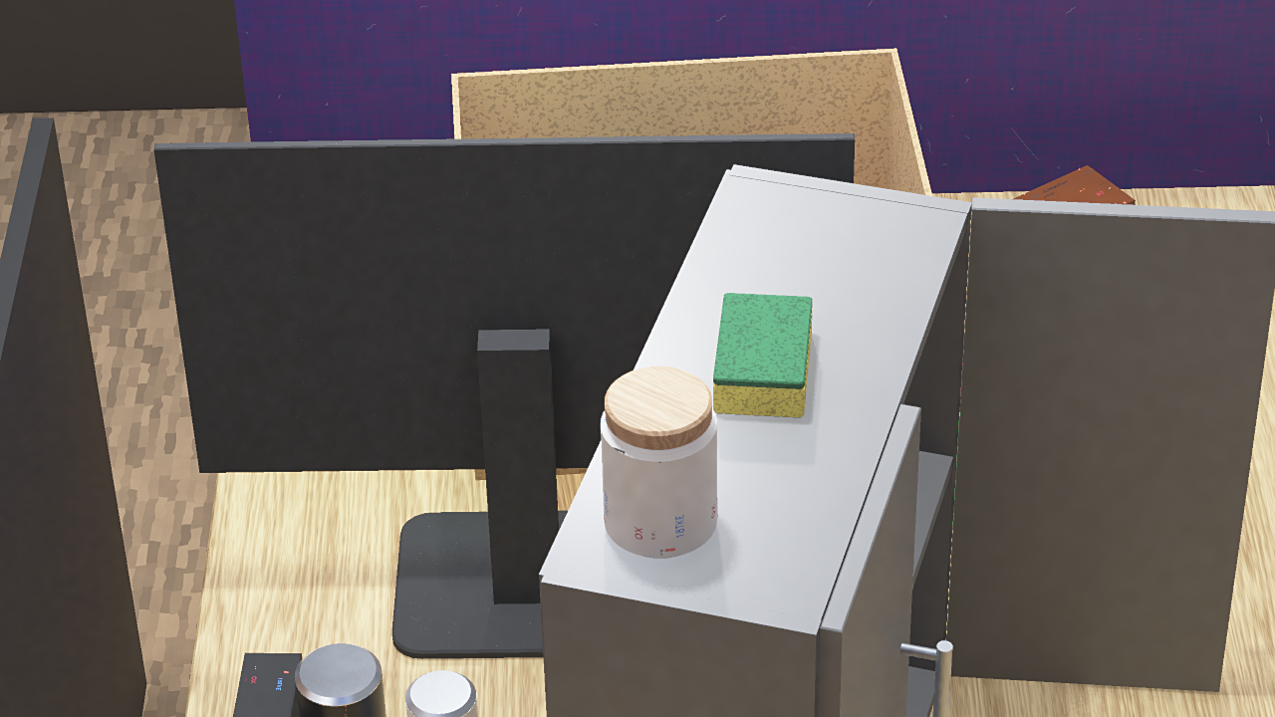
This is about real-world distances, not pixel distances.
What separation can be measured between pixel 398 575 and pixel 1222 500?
0.689 metres

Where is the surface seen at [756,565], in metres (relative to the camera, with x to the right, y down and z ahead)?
(0.074, 0.129, 1.988)

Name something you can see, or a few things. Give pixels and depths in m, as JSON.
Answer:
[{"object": "monitor", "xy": [438, 326], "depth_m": 2.476}]

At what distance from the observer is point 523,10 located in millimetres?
3066

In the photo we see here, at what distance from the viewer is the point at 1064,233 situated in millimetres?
2273

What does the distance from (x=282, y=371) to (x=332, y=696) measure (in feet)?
0.891

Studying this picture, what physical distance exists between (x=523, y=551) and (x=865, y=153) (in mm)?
574

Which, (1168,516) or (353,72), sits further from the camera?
(353,72)

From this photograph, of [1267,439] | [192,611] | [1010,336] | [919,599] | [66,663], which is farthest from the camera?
[192,611]

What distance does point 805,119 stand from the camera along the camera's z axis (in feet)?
9.537

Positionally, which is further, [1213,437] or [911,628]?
[911,628]

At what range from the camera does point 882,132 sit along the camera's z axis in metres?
2.923

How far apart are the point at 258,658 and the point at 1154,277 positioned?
779 mm

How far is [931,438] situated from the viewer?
94.63 inches

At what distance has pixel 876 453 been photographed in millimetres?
2066

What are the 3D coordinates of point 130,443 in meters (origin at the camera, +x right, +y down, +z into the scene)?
(-0.603, 0.101, 3.805)

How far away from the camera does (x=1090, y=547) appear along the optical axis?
8.075 feet

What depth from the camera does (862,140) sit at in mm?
2927
